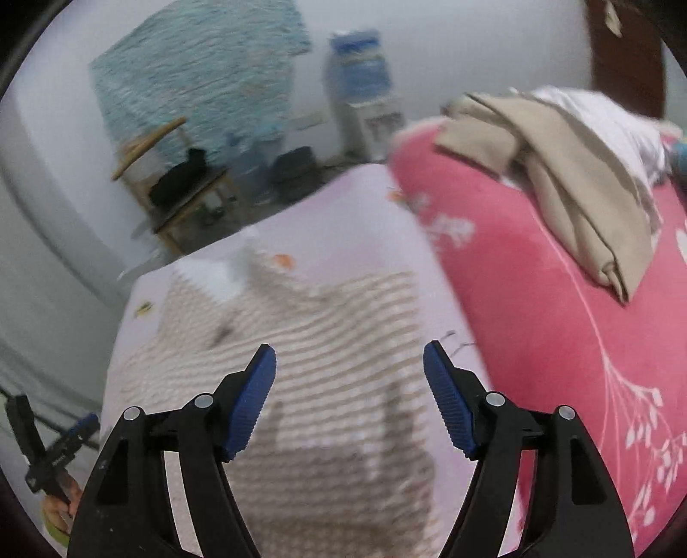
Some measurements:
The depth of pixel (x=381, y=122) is 118.9 cm.
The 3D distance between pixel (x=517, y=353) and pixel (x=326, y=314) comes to 16.5 cm.
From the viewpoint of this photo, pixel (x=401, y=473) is 13.8 cm away.
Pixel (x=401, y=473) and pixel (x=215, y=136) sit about 165.2 cm from each other.
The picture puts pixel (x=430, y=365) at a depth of 10.7 cm.
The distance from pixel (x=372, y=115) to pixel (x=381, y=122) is 6.9 cm.
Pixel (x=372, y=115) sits 114.2 cm from the camera.
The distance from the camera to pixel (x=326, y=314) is 23.5 cm.
